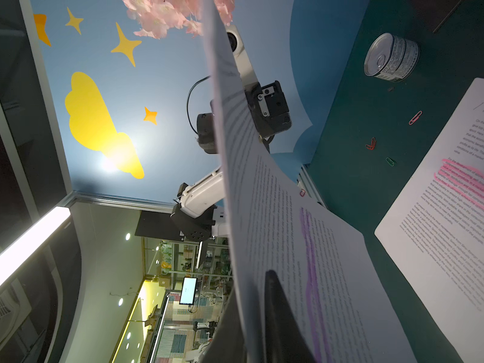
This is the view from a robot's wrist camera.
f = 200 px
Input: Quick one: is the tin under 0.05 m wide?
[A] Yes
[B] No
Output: B
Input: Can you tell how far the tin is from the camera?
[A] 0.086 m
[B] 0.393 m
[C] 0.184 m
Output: B
